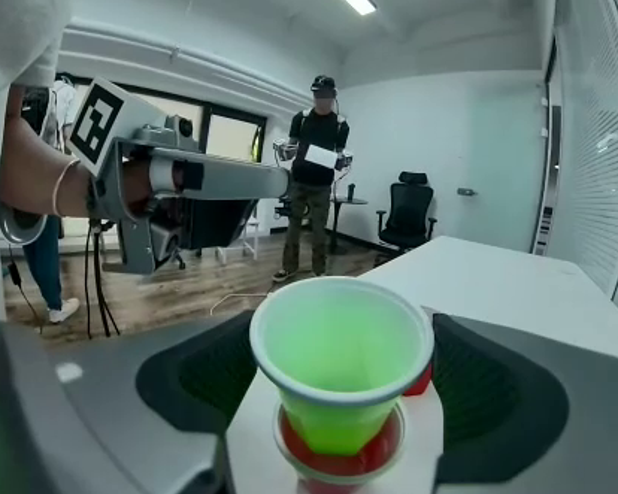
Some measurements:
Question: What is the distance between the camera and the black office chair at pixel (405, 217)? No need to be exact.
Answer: 2.57 m.

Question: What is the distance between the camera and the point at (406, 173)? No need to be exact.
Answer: 2.58 m.

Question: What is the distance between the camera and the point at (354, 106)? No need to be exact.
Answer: 3.17 m.

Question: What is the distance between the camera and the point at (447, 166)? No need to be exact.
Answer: 2.29 m.

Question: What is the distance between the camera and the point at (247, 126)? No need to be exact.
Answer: 3.18 m.

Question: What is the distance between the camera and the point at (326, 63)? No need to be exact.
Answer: 3.12 m.

